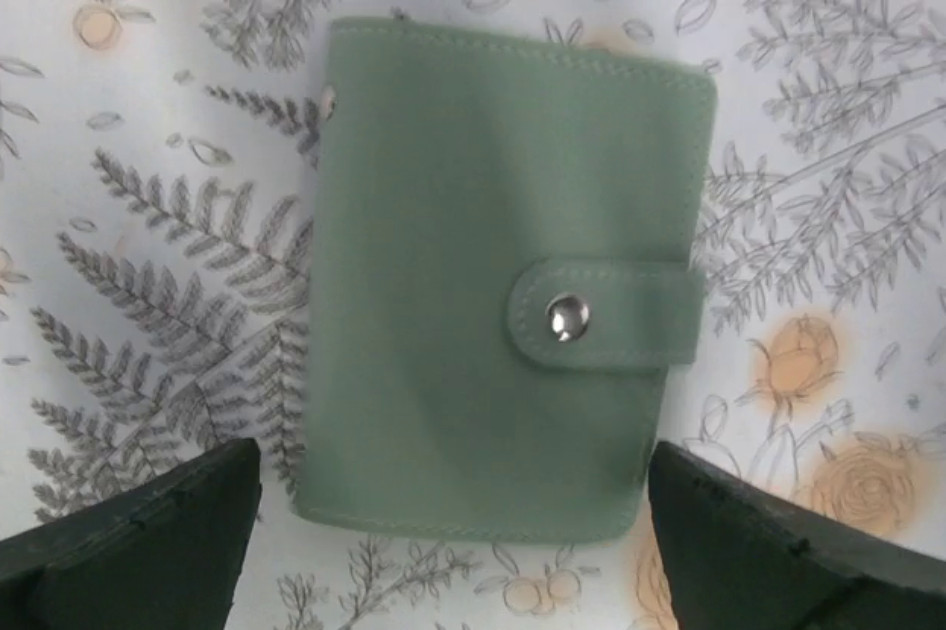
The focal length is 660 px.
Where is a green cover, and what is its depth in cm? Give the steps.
Pixel: (513, 151)
Edge pixels: (312, 271), (701, 301)
Size in the image = sqrt((701 - 312)**2 + (301 - 271)**2) = 390 px
True size ~ 8.2 cm
Distance = focal length * true size / size in the image = 660 * 8.2 / 390 = 13.9 cm
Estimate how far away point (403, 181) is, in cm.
13.0
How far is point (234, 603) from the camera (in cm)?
15.8
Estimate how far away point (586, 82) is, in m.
0.128
